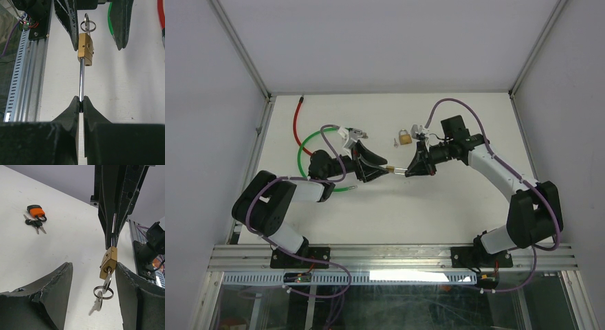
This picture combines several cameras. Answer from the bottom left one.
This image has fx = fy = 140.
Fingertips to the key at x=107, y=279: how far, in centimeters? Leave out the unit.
2.6
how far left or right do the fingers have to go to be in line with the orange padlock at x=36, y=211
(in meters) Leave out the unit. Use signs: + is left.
+0.191
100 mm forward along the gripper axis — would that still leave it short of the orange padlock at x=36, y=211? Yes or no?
Yes.
